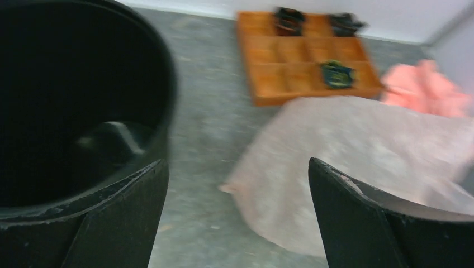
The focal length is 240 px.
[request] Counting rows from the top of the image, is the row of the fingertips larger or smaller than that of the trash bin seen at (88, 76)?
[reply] The row number is larger for the fingertips.
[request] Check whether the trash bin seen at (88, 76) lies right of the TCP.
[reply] no
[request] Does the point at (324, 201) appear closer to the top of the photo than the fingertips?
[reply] No.
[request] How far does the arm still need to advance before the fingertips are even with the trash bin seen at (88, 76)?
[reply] 8.7 inches in the pointing direction.
